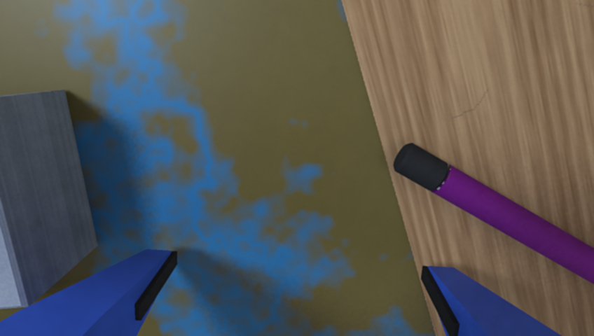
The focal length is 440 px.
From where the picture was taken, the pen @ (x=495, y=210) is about 0.129m away.
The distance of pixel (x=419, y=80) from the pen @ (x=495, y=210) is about 0.044m.
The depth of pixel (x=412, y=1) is 0.126m.
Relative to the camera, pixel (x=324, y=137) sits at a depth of 0.136m.
